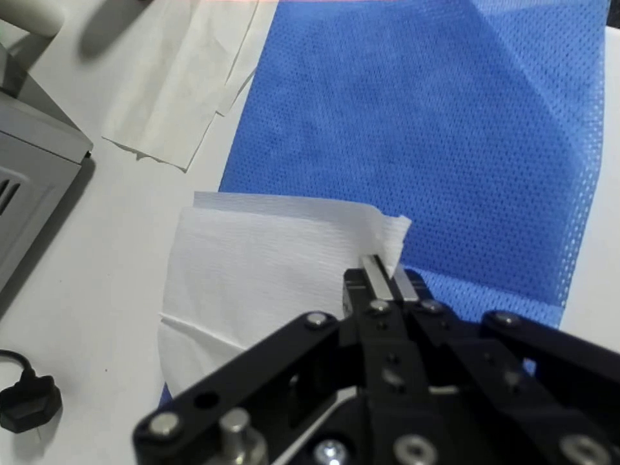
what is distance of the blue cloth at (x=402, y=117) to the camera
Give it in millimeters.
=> About 311 millimeters
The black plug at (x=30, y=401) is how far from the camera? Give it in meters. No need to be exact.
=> About 0.38 meters
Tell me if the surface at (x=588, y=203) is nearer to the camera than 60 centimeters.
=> Yes
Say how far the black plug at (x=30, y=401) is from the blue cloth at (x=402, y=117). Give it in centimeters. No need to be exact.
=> About 39 centimeters
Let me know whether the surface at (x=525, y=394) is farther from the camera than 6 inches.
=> No
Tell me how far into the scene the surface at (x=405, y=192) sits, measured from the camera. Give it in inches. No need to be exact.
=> About 12 inches
